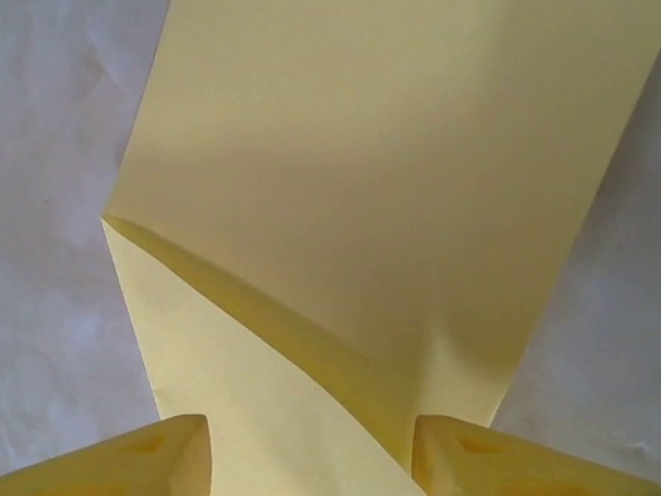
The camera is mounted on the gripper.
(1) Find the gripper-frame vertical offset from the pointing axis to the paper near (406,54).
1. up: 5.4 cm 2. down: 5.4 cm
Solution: 1
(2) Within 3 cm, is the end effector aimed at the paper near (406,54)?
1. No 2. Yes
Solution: 1
